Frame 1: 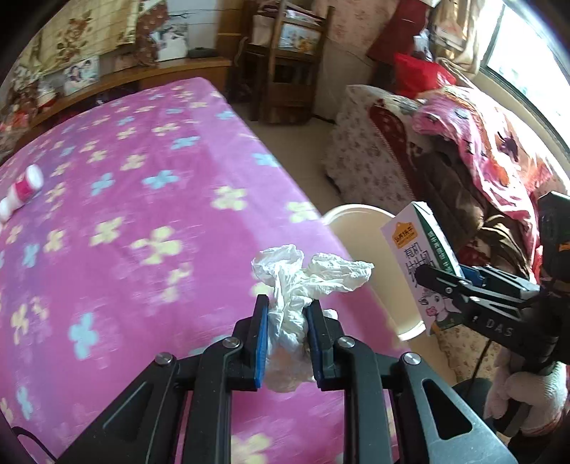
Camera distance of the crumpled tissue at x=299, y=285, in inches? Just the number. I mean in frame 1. 4.6
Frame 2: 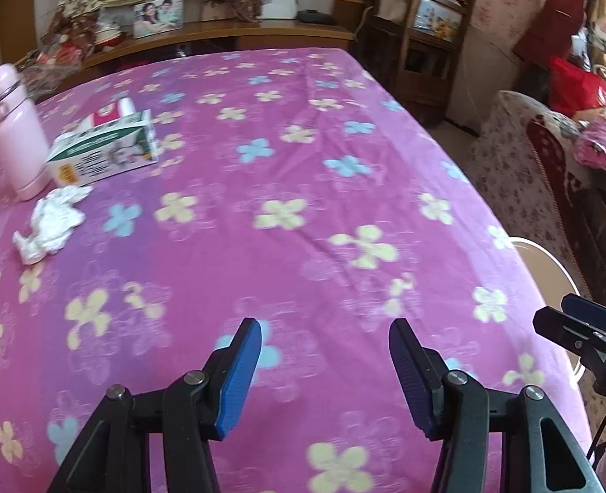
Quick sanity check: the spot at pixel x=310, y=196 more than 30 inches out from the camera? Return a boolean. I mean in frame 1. true
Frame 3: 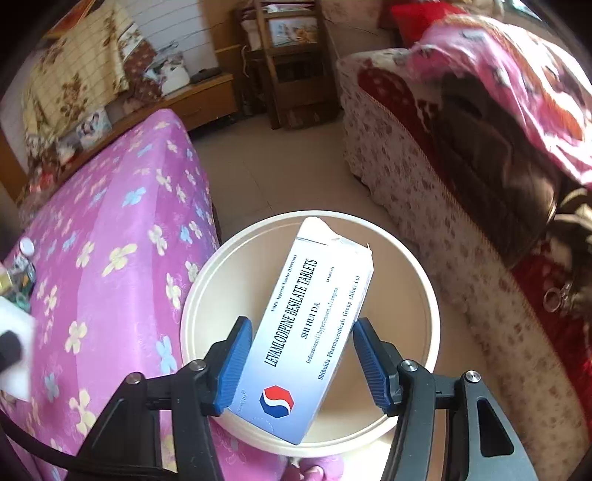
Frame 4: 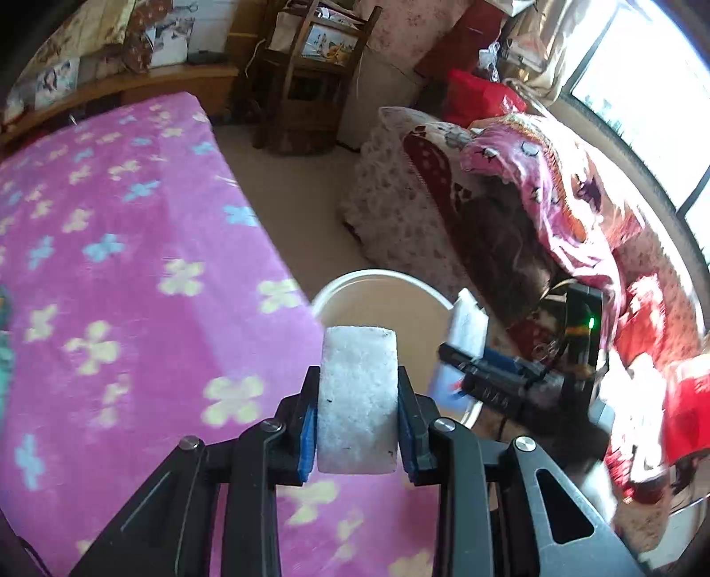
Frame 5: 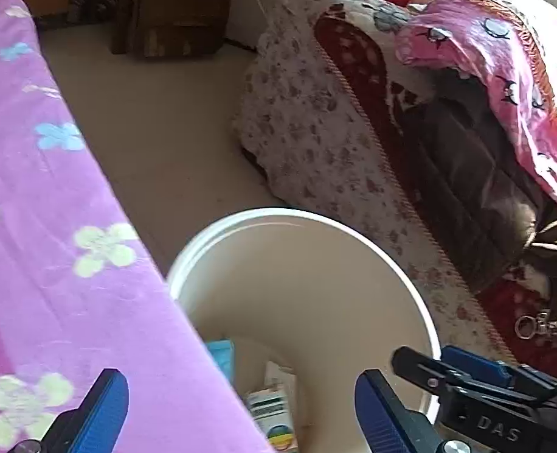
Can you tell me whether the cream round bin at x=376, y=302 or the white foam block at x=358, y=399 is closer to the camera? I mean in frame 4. white foam block
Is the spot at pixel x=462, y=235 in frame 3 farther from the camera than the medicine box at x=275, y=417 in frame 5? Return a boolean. false
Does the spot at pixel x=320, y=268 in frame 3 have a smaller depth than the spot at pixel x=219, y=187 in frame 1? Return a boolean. true
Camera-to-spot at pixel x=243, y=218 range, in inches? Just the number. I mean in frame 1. 8.8
